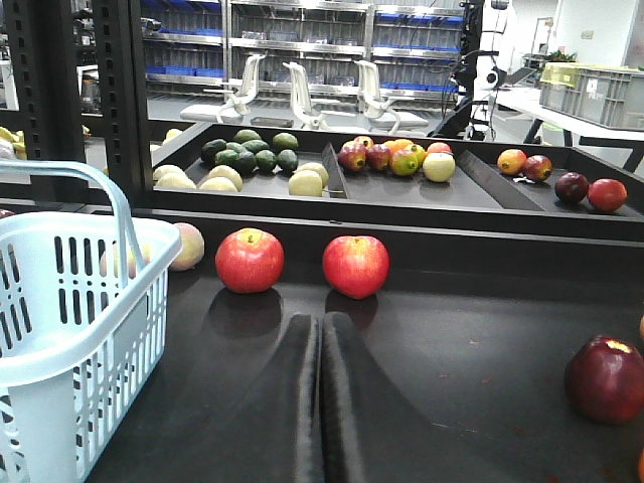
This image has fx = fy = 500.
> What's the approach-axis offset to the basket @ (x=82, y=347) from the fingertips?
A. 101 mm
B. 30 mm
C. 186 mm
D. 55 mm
C. 186 mm
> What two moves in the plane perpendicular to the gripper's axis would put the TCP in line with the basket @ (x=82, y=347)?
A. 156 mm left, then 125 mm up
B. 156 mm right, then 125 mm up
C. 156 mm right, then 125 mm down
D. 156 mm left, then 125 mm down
D. 156 mm left, then 125 mm down
